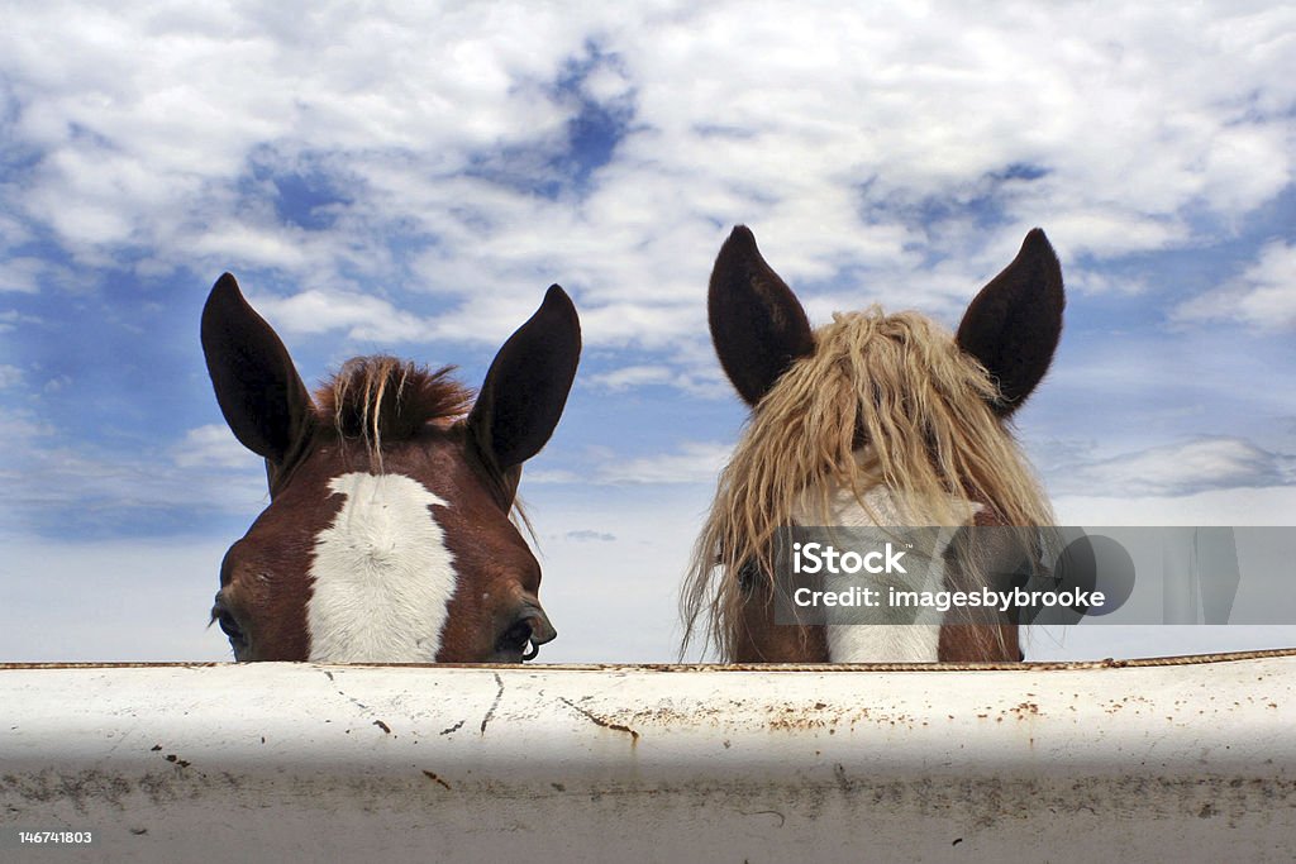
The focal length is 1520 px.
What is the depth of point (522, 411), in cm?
130.2
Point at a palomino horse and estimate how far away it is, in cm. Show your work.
Location: (868, 452)
Edge pixels: (737, 658), (1032, 230)
Apparent size = √((1032 - 737)² + (658 - 230)²) = 520 px
Real size ≈ 37.0 cm
Distance from the camera = focal length × real size / apparent size = 1520 × 37.0 / 520 = 108.2 cm
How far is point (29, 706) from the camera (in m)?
0.649
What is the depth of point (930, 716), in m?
0.635
